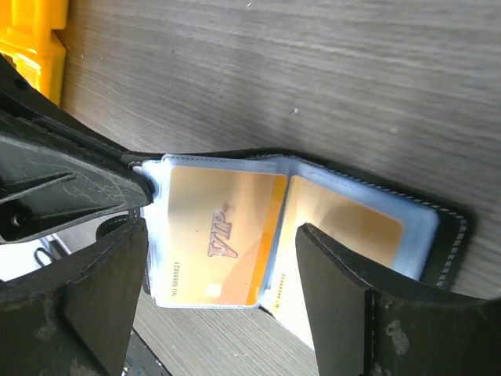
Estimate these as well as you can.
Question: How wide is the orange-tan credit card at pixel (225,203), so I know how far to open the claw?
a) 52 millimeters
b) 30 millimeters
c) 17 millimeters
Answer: a

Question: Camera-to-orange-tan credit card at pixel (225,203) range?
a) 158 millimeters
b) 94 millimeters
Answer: a

